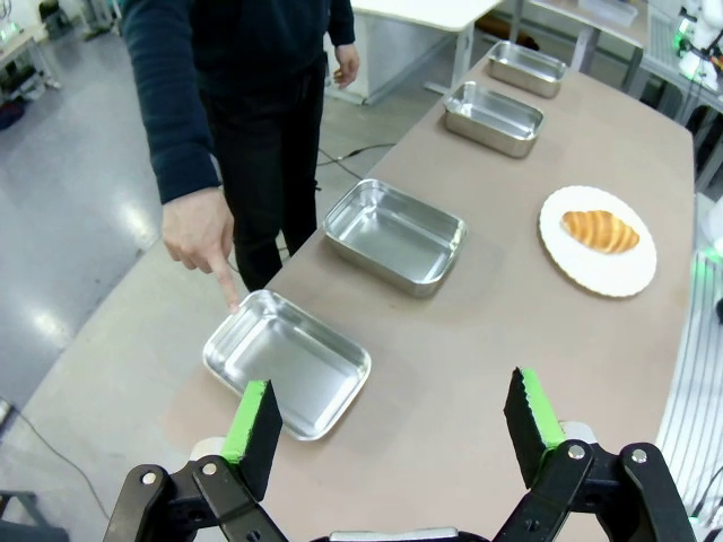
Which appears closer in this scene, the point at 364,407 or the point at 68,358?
the point at 364,407

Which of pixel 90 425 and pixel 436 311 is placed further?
pixel 90 425

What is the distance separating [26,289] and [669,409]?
257.9 centimetres

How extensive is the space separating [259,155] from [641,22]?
6.530ft

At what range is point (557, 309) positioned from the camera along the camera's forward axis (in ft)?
1.79

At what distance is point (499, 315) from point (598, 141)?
51.0 centimetres

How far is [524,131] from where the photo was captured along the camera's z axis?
75.5 cm

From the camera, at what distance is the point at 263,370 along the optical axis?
50.7 centimetres

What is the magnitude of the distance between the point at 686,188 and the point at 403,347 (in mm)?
734

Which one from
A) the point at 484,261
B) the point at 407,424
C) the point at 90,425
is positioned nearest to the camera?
the point at 407,424

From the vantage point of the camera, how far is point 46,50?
3.57 metres

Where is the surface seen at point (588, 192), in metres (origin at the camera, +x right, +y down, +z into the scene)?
(0.405, -0.152, 0.650)

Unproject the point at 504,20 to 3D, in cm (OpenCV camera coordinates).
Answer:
(114.1, -205.9, 271.0)

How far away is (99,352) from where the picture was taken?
57.95 inches

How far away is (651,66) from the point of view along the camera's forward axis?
131.4 centimetres

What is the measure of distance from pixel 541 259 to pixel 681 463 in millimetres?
489

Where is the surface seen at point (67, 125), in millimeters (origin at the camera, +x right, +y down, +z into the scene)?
(-2256, -1157, 2409)

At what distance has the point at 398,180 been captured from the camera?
0.68 meters

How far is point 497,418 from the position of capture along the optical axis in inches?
18.52

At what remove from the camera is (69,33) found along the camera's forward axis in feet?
12.26

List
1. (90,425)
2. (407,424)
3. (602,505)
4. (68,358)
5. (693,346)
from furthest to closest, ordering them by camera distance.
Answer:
(68,358) → (90,425) → (693,346) → (407,424) → (602,505)

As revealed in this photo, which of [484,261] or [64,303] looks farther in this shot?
[64,303]

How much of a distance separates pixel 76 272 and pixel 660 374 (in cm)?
222.8
